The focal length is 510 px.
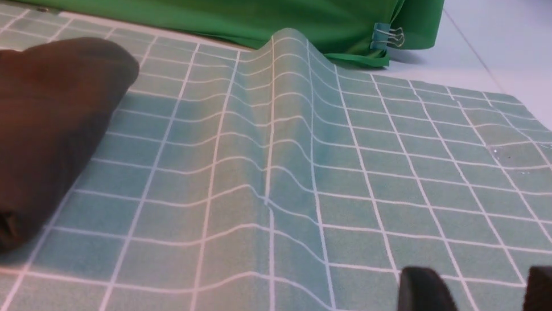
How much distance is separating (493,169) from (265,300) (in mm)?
299

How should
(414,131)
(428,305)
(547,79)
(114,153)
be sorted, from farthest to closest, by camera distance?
1. (547,79)
2. (414,131)
3. (114,153)
4. (428,305)

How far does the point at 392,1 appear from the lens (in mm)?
641

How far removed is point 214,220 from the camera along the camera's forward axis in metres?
0.362

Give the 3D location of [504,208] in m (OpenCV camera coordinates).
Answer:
(0.198, 0.046, 0.440)

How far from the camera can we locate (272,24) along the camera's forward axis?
2.128 feet

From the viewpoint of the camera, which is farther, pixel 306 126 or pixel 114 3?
pixel 114 3

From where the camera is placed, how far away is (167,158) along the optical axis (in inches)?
16.65

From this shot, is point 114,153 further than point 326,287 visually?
Yes

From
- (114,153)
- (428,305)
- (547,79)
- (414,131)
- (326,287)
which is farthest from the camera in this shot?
(547,79)

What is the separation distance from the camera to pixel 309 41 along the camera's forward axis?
25.80 inches

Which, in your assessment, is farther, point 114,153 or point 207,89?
point 207,89

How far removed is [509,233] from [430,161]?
0.106m

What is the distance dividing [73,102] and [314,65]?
0.929 ft

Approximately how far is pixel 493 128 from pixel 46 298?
0.475m

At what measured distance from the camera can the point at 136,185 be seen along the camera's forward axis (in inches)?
15.27

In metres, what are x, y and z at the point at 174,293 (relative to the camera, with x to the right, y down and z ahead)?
(-0.060, 0.081, 0.307)

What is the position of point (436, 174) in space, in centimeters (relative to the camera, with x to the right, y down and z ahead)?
(14.9, 1.7, 47.3)

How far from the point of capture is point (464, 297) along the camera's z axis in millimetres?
342

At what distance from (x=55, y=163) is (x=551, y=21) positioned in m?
1.062

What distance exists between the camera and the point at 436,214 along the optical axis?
1.369ft

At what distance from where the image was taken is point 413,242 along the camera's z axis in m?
0.384

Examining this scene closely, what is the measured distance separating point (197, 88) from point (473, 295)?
1.094ft
